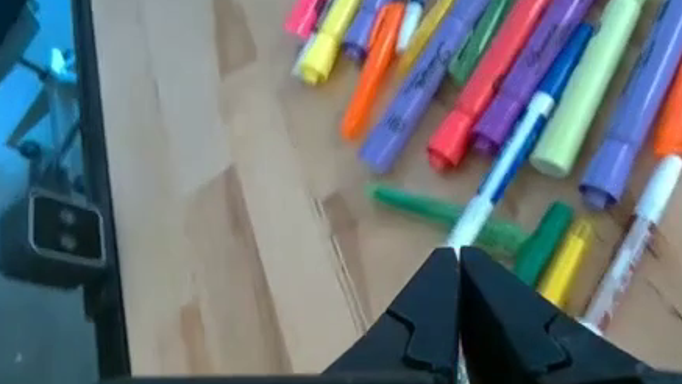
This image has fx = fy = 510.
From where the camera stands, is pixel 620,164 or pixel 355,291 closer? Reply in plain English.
Pixel 620,164 is in front.
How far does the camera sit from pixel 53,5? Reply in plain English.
That's 20.2 inches.
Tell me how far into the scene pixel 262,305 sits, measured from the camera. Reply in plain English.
Looks like 10.7 inches.
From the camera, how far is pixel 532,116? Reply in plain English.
Depth: 8.7 inches.
